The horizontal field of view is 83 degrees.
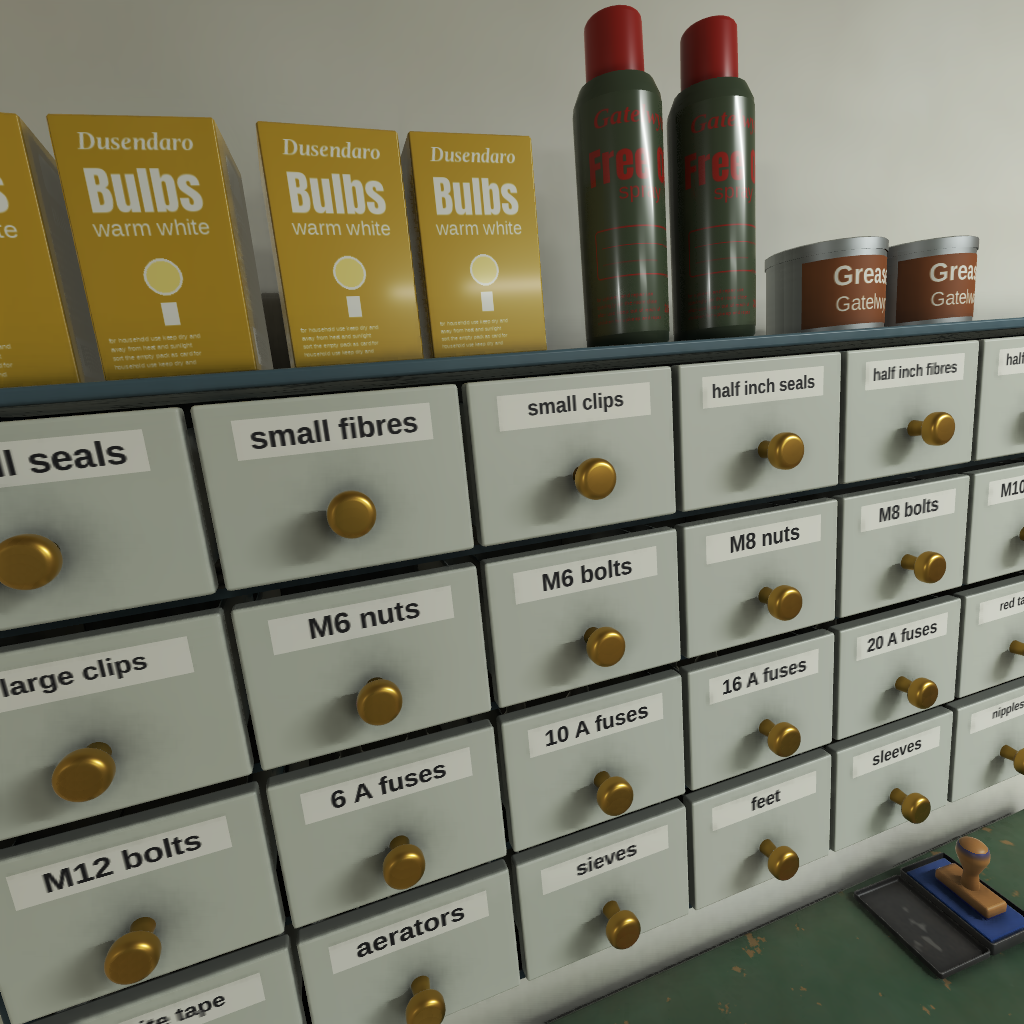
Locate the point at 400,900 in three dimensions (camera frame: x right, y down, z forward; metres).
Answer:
(-0.064, 0.223, 0.332)

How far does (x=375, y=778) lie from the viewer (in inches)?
12.16

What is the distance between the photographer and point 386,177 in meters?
0.29

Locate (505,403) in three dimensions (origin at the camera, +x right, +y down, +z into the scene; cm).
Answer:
(-0.3, -5.6, 29.9)

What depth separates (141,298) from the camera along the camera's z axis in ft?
0.85

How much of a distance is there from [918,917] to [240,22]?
3.500 ft

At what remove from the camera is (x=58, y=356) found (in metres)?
0.26

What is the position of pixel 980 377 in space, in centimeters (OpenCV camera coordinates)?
(33.2, -9.5, 41.1)

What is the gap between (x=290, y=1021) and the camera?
31.6 cm

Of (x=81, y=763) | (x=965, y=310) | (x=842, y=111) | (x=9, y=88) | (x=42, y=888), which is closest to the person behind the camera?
(x=81, y=763)

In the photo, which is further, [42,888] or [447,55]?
[447,55]

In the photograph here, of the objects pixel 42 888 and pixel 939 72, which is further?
pixel 939 72

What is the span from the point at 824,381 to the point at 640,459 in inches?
5.43

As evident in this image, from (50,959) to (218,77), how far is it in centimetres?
51.4

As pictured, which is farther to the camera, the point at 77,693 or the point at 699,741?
the point at 699,741

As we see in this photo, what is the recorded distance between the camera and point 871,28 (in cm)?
54.7

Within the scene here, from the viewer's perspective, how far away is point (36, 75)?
358 mm

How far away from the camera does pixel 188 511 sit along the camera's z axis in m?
0.26

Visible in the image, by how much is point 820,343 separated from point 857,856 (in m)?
0.70

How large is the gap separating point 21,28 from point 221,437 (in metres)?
0.32

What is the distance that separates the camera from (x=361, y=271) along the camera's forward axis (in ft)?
0.95

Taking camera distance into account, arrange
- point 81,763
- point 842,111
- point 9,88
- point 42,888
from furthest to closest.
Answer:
point 842,111
point 9,88
point 42,888
point 81,763

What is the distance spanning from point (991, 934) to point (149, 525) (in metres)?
0.90
